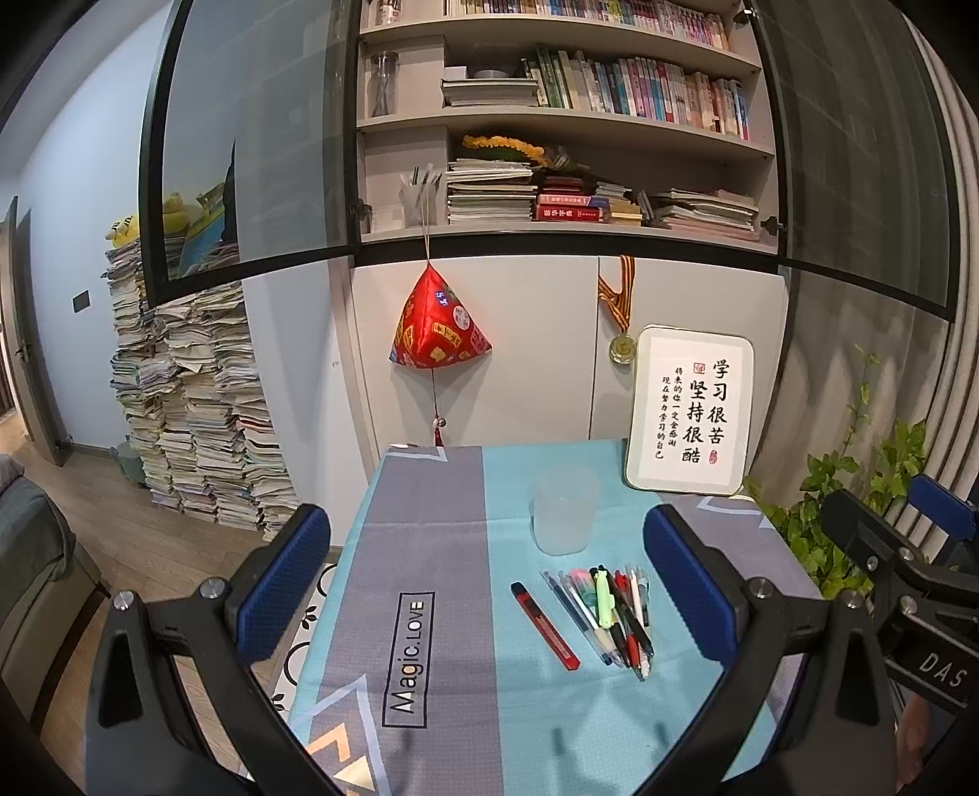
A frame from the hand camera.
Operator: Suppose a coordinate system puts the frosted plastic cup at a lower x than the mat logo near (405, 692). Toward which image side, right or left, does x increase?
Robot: Left
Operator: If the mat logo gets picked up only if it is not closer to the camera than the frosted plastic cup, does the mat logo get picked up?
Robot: No
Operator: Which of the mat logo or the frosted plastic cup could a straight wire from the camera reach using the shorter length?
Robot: The mat logo
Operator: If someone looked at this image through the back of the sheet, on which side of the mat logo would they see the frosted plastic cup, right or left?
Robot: Left
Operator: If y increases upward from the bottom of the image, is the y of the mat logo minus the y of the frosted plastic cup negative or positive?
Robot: Negative
